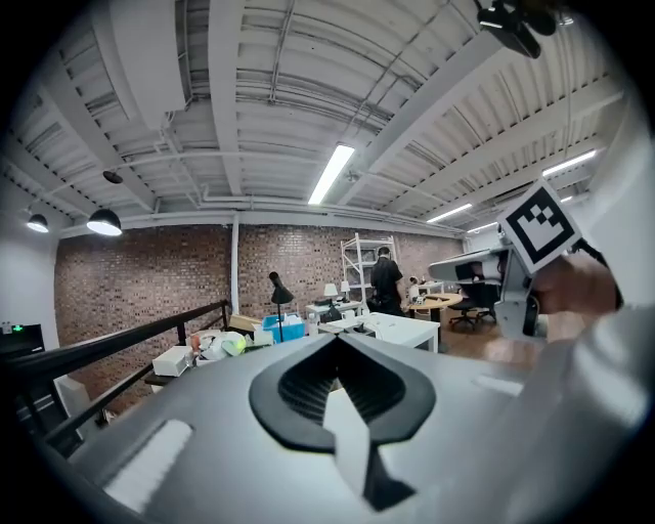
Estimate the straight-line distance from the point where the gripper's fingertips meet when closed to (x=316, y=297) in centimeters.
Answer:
296.5

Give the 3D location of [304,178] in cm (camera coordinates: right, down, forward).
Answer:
(-48.7, -141.0, 254.6)

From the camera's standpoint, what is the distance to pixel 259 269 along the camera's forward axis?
2.662m

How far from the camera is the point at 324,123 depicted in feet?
5.036

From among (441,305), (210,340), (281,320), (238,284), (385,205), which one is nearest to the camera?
(210,340)

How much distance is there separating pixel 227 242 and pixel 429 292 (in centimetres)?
466.0

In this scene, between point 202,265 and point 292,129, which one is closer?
point 292,129

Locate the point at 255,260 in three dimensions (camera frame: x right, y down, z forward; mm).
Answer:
(-1401, 41, 2666)

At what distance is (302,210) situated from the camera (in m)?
2.912

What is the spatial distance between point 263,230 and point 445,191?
428.3 cm

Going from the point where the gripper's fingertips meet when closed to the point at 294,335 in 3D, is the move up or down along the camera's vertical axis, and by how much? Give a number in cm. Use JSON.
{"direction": "down", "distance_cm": 46.5}

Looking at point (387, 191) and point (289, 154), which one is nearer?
point (289, 154)

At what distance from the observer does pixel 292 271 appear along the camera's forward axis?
9.484 feet

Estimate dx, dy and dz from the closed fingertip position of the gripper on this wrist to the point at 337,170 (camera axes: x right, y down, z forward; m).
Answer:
(0.051, -1.058, 1.523)

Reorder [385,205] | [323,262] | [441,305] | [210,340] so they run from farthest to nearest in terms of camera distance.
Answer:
1. [385,205]
2. [323,262]
3. [441,305]
4. [210,340]

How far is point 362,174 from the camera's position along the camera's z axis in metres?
2.023

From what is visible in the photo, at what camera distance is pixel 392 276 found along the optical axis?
1.856 m

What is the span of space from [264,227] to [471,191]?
16.703 ft

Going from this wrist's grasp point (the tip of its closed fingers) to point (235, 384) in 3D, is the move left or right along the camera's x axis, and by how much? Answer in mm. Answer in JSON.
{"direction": "left", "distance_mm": 51}

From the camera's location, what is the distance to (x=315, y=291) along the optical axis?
298.8cm

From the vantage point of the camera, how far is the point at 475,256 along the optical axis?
0.474 feet

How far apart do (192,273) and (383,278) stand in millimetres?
3100

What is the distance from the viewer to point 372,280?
6.739ft

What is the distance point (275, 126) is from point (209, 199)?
156.7 centimetres

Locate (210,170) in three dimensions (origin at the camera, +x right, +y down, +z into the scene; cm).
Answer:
(-190.6, -137.9, 186.8)

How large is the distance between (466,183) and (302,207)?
378.6 cm

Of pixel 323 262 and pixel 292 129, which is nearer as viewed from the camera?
pixel 292 129
